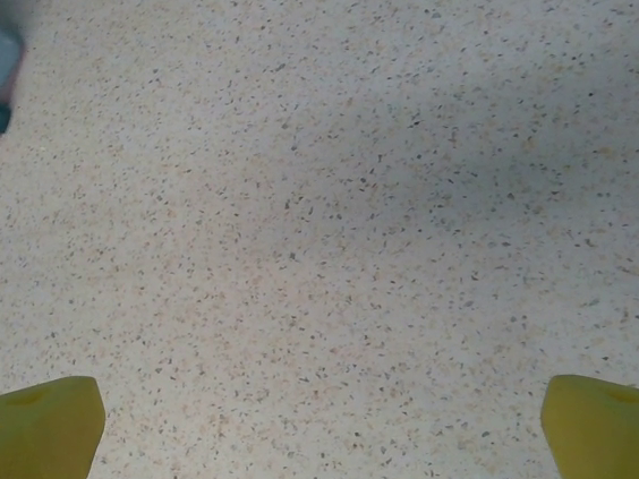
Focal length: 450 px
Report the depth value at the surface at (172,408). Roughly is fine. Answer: 262mm
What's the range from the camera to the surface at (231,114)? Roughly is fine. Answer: 296mm
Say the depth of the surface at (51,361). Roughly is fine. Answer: 304mm
